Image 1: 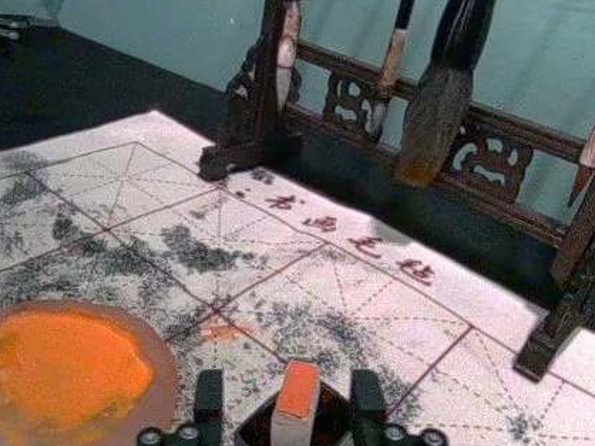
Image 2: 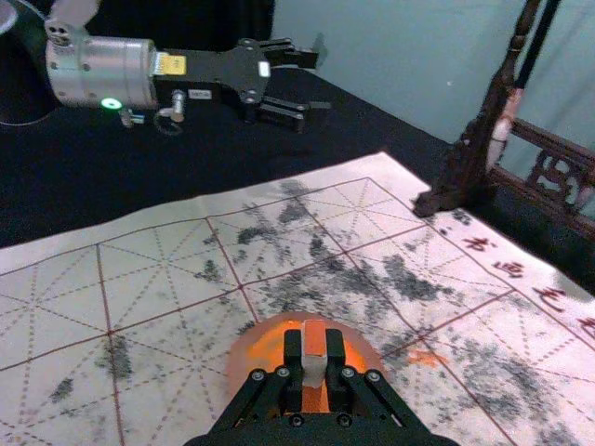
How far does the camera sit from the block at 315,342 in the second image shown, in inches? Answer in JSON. {"estimate_in": 6}
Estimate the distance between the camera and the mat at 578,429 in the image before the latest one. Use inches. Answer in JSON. {"estimate_in": 10}
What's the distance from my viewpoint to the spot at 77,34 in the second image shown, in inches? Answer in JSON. {"estimate_in": 11}
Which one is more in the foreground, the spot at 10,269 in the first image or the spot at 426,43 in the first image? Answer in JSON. {"estimate": "spot at 10,269 in the first image"}
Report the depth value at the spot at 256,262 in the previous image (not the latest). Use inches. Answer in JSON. {"estimate_in": 13}
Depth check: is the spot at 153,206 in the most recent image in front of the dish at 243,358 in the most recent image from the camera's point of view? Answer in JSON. {"estimate": false}
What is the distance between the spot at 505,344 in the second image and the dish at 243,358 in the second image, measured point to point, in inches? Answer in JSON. {"estimate_in": 7}
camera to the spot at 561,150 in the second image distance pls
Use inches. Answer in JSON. {"estimate_in": 11}
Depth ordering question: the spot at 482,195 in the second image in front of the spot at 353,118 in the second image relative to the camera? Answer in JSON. {"estimate": true}
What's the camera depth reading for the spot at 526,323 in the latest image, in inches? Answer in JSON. {"estimate_in": 10}
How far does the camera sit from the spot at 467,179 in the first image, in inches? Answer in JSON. {"estimate_in": 13}
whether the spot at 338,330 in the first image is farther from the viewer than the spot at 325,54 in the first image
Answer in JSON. {"estimate": false}
